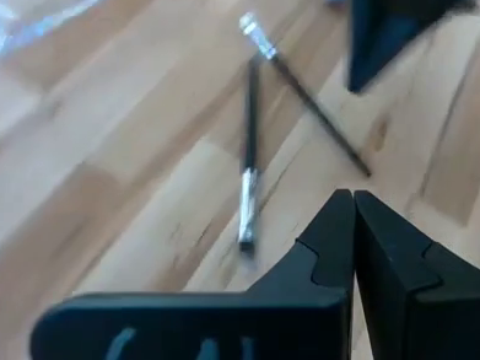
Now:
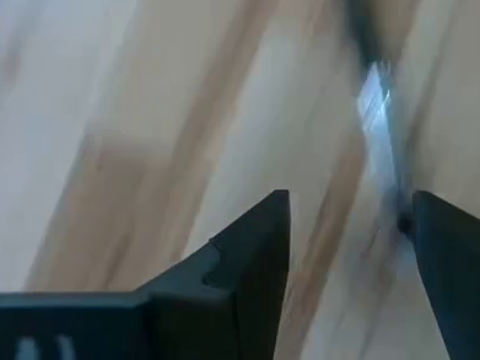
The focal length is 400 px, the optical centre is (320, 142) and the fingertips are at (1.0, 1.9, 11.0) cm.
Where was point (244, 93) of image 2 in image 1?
[180, 165]
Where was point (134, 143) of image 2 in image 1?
[109, 173]
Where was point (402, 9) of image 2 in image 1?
[271, 148]
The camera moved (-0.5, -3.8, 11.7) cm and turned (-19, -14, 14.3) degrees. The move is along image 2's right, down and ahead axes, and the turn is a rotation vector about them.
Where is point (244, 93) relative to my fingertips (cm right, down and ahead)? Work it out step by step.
Same point in image 1: (180, 165)
Lens distortion: small
With the camera's turn undone = (180, 165) rotated by (19, 14, -14.3) degrees = (274, 54)
Disparity in y = 54 - 93 = -39 px
Pixels from centre = 54 - 142 = -88 px
Depth = (focal length · move down - pixels from centre · move ahead) / disparity = (400 · (-3.8) - (-88) · 11.7) / (-39) = (-1520 - (-1029.6)) / (-39) = -490.4 / (-39) = 12.6 cm
Right of the camera = (x - centre x) · depth / focal length = (244 - 320) · 12.6 / 400 = -2.4 cm
Down from the camera = (y - centre y) · depth / focal length = (93 - 142) · 12.6 / 400 = -1.5 cm
Offset = (right, down, depth) - fingertips = (-2.4, -1.5, 12.6) - (1.0, 1.9, 11.0) = (-3.4, -3.4, 1.6) cm
Is that point where the fingertips would close? no
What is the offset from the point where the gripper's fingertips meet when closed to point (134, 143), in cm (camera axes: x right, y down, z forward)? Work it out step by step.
Same point in image 1: (109, 173)
Lens distortion: small
With the camera's turn undone = (109, 173) rotated by (19, 14, -14.3) degrees = (217, 78)
Disparity in x = 217 - 134 = 83 px
Pixels from centre = 217 - 320 = -103 px
Depth = (focal length · move right - pixels from centre · move ahead) / disparity = (400 · (-0.5) - (-103) · 11.7) / 83 = (-200 - (-1205.1)) / 83 = 1005.1 / 83 = 12.1 cm
Right of the camera = (x - centre x) · depth / focal length = (134 - 320) · 12.1 / 400 = -5.6 cm
Down from the camera = (y - centre y) · depth / focal length = (143 - 142) · 12.1 / 400 = 0.0 cm
Offset = (right, down, depth) - fingertips = (-5.6, 0.0, 12.1) - (1.0, 1.9, 11.0) = (-6.6, -1.9, 1.1) cm
Is that point where the fingertips would close? no
